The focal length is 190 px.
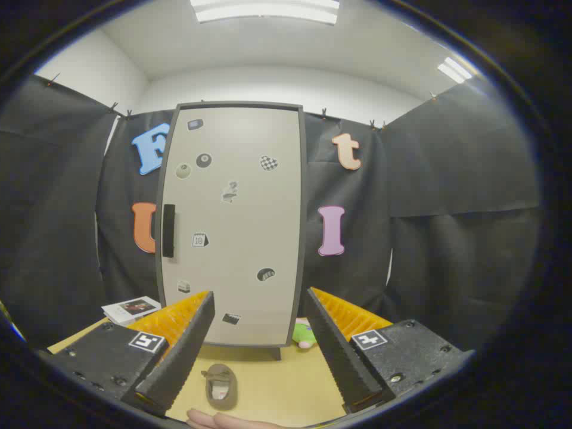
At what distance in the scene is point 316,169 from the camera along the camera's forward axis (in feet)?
3.67

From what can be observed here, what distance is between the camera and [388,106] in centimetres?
134.8

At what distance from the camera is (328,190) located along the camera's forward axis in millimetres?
1116

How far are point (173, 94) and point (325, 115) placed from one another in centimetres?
137.0

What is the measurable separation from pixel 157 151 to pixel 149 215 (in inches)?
18.06

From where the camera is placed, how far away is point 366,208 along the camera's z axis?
114.7 centimetres

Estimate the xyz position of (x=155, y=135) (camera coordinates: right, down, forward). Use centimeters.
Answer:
(-80.3, -59.3, 90.7)

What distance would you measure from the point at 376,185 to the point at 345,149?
331 mm

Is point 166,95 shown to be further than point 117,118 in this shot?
Yes

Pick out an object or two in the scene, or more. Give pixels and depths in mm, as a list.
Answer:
- small booklet [131, 308]: 474 mm

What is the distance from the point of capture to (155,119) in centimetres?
91.5

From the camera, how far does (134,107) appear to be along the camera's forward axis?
1.08 meters

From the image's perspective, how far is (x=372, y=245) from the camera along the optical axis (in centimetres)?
112.7

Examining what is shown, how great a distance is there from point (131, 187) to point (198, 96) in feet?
3.45

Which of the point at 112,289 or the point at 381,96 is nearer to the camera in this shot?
the point at 112,289

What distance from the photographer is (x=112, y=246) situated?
0.76m

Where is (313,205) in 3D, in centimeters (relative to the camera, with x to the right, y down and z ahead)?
(15.6, -5.6, 108.7)
